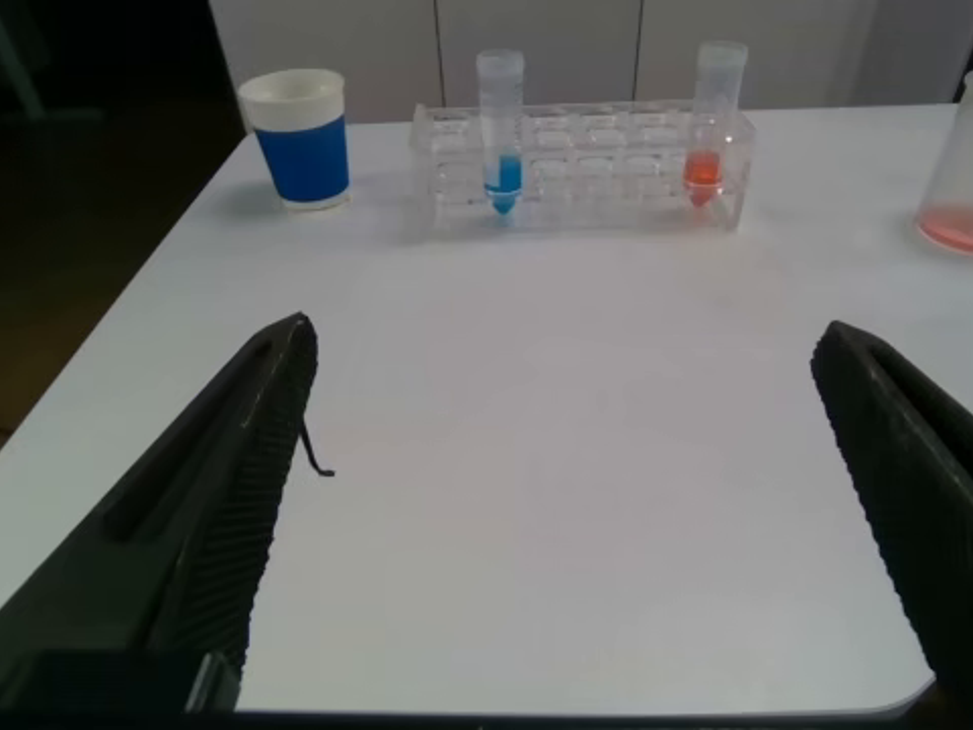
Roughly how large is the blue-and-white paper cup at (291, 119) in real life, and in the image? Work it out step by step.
Real size: about 10.7 cm
Edge pixels: (289, 69), (297, 207)
Size in pixels = sqrt((297 - 289)^2 + (207 - 69)^2) = 138 px
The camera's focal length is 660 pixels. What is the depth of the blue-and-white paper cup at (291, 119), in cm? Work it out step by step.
Distance = focal length * real size / size in pixels = 660 * 10.7 / 138 = 51.2 cm
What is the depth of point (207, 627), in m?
0.073
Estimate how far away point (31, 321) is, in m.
1.724
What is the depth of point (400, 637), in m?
0.256
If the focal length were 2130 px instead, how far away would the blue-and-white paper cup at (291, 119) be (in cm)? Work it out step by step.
Distance = focal length * real size / size in pixels = 2130 * 10.7 / 138 = 165.2 cm
